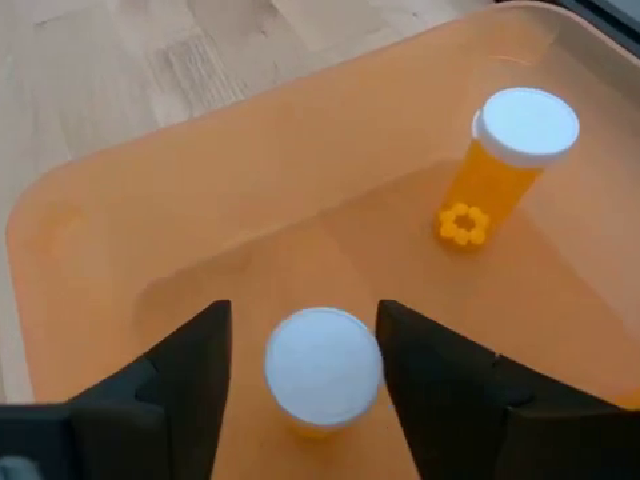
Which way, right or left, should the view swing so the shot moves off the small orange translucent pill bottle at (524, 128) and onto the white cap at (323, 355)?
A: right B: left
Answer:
B
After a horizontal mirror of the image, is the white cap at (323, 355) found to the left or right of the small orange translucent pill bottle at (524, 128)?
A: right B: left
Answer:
A
